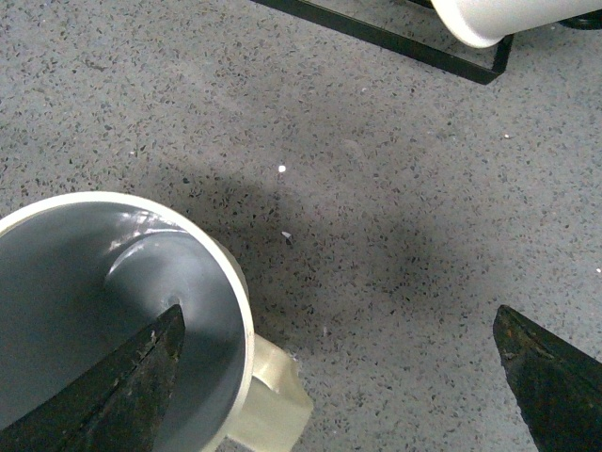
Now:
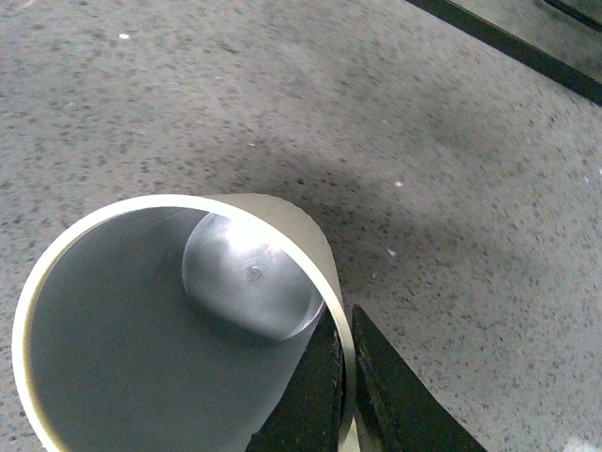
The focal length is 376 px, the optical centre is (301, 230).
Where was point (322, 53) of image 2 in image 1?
[187, 59]
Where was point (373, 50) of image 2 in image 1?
[236, 50]
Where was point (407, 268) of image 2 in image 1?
[304, 246]
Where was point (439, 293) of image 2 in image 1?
[339, 264]
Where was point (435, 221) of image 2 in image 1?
[323, 197]
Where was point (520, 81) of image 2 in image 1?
[377, 60]
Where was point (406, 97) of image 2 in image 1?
[274, 88]
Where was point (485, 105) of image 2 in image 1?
[349, 85]
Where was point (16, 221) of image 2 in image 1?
out of view
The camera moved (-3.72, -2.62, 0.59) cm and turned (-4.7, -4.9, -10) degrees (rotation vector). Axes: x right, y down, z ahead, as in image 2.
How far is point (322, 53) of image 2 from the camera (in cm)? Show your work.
Match in image 1: (187, 59)
Lens distortion: small
Corrected for the turn = (187, 59) rotated by (4.7, 4.9, 10) degrees = (252, 9)
Shift in x = 252 - 322 = -70 px
Pixels from centre = 252 - 301 = -49 px
Depth = (focal length · move right - pixels from centre · move ahead) / shift = (376 · (-3.72) - (-49) · 0.59) / (-70) = (-1398.72 - (-28.91)) / (-70) = -1369.81 / (-70) = 19.6 cm
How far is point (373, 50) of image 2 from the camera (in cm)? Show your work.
Match in image 1: (236, 50)
Lens distortion: small
Corrected for the turn = (236, 50) rotated by (4.7, 4.9, 10) degrees = (302, 6)
Shift in x = 302 - 373 = -71 px
Pixels from centre = 302 - 301 = 1 px
Depth = (focal length · move right - pixels from centre · move ahead) / shift = (376 · (-3.72) - 1 · 0.59) / (-71) = (-1398.72 - 0.59) / (-71) = -1399.31 / (-71) = 19.7 cm
